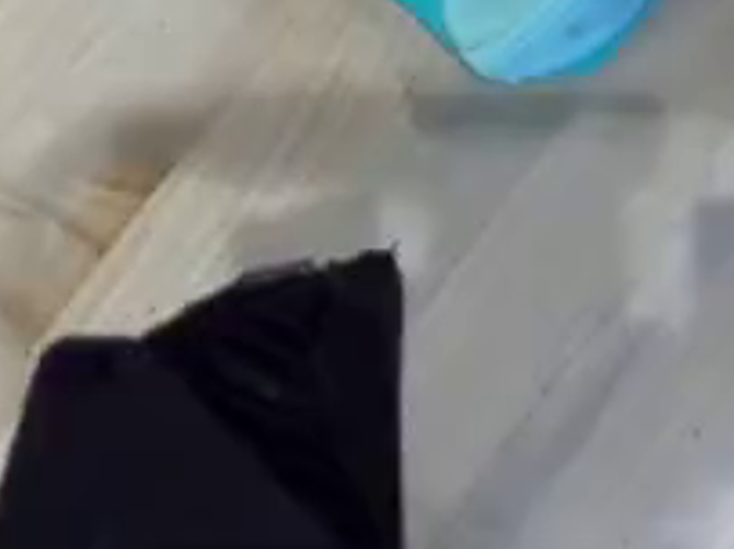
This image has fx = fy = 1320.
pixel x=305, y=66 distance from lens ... 42.3 cm
